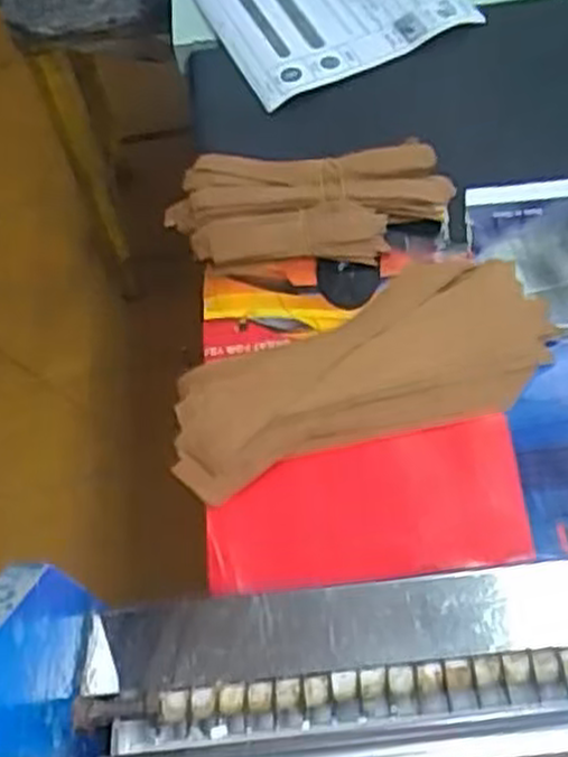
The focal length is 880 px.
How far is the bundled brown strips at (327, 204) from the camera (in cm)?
65.7
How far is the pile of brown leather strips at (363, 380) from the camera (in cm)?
59.0
